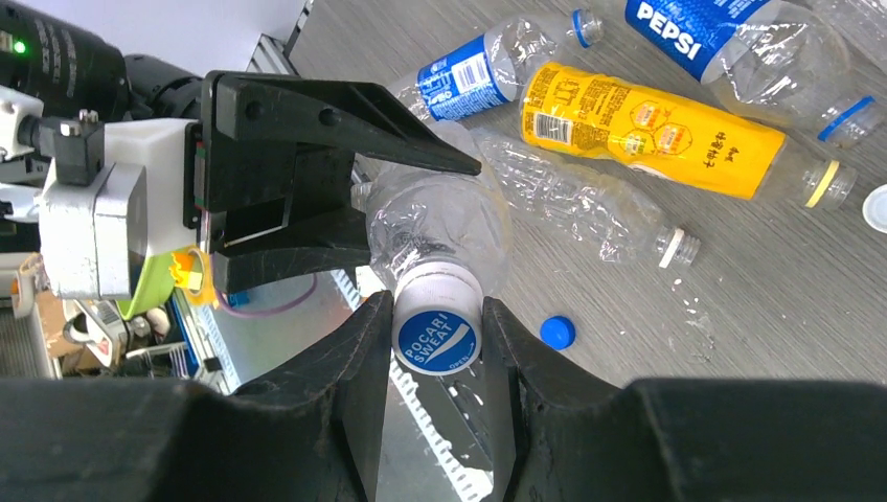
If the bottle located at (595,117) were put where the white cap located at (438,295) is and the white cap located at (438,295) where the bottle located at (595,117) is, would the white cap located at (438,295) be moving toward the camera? no
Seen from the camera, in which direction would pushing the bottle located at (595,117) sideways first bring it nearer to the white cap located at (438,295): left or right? left
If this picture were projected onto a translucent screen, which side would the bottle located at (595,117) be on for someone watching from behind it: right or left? left
